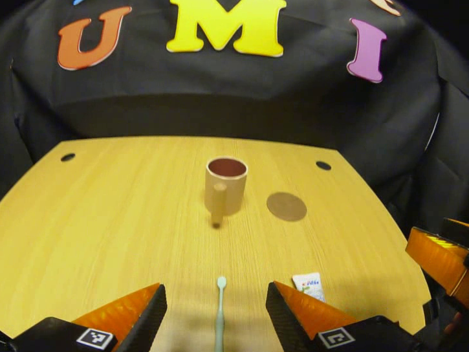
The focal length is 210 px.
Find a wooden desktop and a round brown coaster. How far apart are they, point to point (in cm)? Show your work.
Wooden desktop: at (98, 226), depth: about 35.2 cm
Round brown coaster: at (286, 206), depth: about 43.4 cm
Offset in the image plane: about 38.5 cm
Depth offset = 43.4 - 35.2 = 8.2 cm
Straight-line distance = sqrt(offset in the image plane^2 + depth offset^2) = sqrt(38.5^2 + 8.2^2) = 39.4 cm
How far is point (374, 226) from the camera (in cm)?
39.6
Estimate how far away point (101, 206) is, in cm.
39.9
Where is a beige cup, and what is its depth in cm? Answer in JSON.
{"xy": [226, 186], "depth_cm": 35.0}
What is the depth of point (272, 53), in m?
0.53
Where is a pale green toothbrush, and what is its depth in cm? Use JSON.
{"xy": [219, 327], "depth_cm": 22.5}
